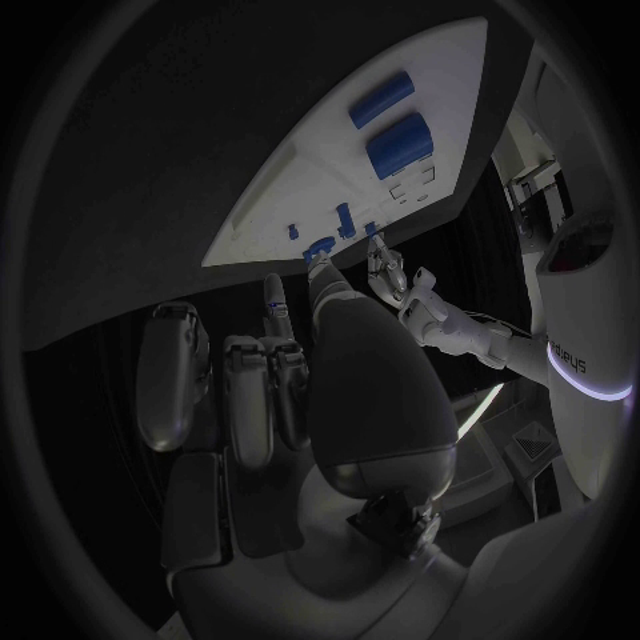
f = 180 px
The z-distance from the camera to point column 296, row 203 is 18.8 cm.
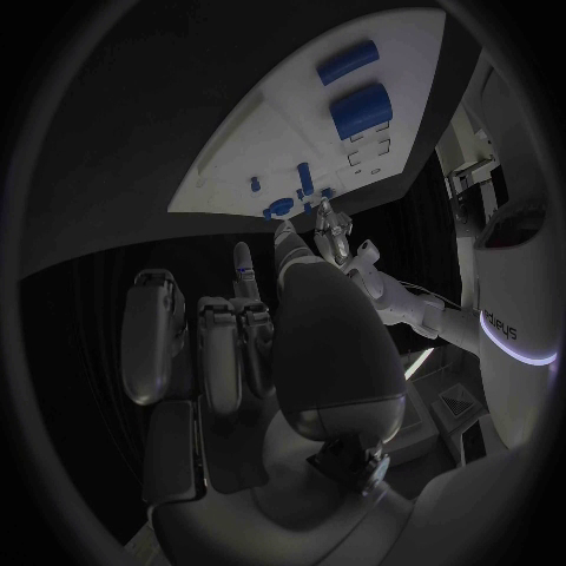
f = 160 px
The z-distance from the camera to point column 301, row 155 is 18.6 cm.
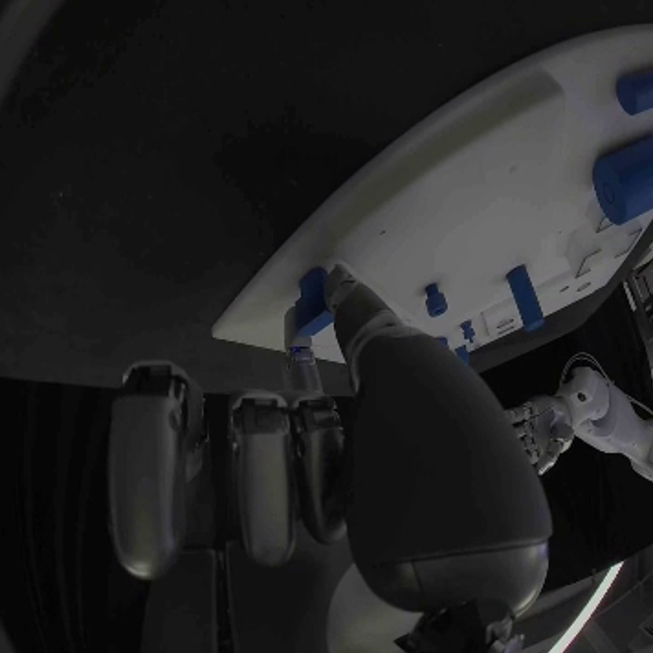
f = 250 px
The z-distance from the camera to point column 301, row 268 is 14.1 cm.
